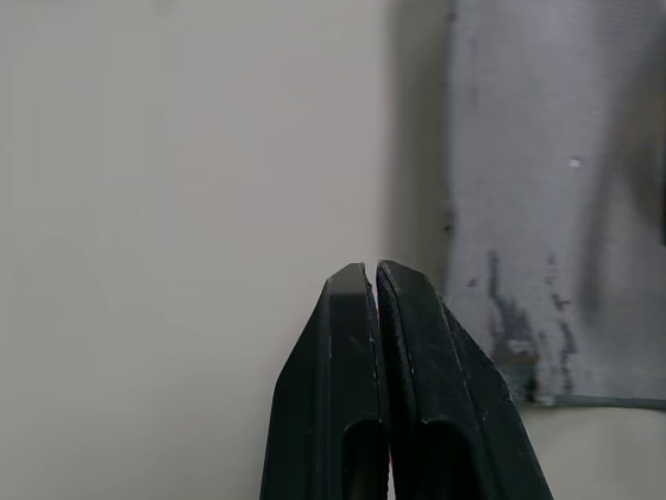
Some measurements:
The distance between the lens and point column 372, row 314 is 7.9 centimetres.
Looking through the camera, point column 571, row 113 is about 12.5 centimetres away.
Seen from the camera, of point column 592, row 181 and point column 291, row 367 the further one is point column 592, row 181.
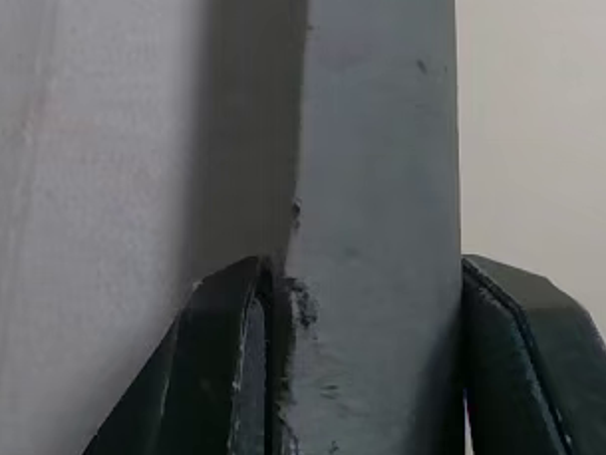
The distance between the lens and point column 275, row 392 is 7.7 centimetres.
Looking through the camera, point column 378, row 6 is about 9.9 centimetres away.
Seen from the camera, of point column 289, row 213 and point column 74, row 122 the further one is point column 74, row 122.
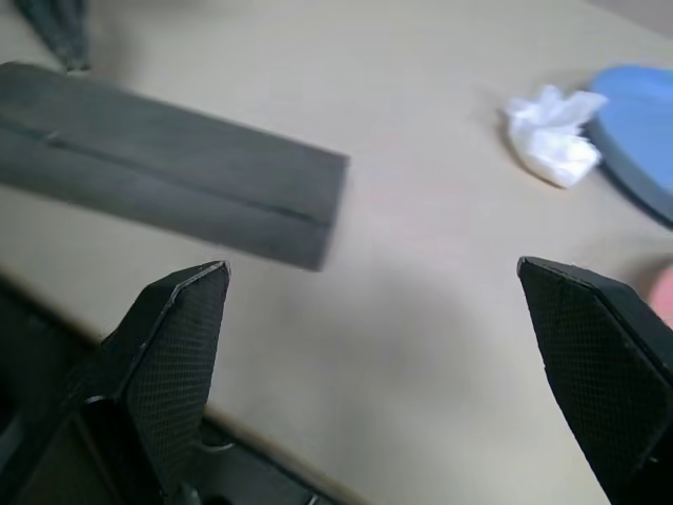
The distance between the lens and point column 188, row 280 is 8.0 centimetres.
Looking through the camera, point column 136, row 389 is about 5.8 centimetres away.
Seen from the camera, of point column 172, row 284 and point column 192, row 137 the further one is point column 192, row 137.
